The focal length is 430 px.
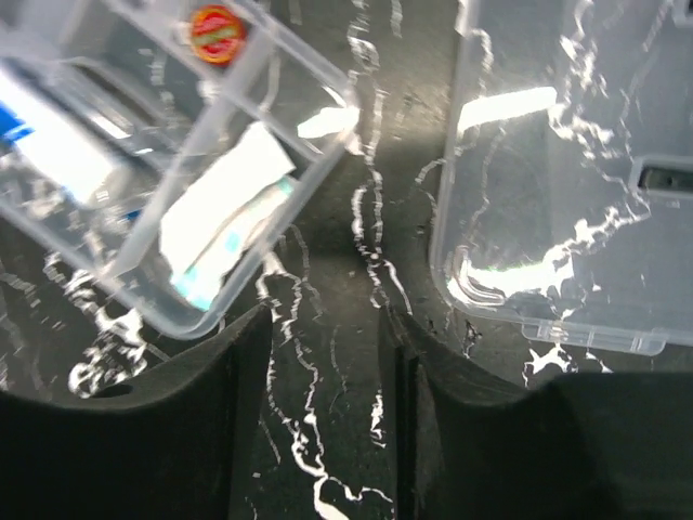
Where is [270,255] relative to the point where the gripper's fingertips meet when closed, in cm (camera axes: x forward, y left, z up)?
(8.2, 3.4, 2.2)

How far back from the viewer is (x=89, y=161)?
0.201m

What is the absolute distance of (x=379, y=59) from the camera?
0.659ft

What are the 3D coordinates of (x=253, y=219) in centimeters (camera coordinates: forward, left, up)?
(21.7, 4.8, 2.3)

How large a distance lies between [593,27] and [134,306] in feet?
0.904

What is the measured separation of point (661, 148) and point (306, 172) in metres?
0.169

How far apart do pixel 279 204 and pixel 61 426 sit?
0.602 feet

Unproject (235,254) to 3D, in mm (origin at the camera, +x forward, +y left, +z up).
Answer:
(221, 58, 5)

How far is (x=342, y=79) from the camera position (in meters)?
0.205

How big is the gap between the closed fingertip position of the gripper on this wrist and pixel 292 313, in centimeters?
9.3

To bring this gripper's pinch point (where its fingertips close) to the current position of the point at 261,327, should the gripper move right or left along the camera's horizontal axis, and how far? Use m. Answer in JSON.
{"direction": "left", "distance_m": 0.020}

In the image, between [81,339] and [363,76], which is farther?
[81,339]

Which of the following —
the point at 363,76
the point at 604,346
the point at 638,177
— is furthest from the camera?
the point at 604,346

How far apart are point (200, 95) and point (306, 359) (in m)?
0.152

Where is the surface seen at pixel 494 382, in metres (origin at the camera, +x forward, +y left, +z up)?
(0.078, -0.027, -0.022)

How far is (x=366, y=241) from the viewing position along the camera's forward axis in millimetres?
224

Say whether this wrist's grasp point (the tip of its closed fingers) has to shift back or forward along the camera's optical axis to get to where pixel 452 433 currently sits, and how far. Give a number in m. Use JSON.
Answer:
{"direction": "back", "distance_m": 0.085}

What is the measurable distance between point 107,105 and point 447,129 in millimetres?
175

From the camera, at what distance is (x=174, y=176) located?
22.6 centimetres

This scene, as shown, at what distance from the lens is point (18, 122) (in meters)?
0.194

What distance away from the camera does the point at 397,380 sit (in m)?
0.115

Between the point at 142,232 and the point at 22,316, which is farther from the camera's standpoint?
the point at 22,316

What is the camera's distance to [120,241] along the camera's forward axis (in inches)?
9.41

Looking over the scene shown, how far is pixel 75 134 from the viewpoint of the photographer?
0.202 metres

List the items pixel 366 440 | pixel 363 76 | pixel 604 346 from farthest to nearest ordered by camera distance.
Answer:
pixel 366 440, pixel 604 346, pixel 363 76

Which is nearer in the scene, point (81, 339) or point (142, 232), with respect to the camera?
point (142, 232)

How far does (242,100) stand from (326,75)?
0.145ft
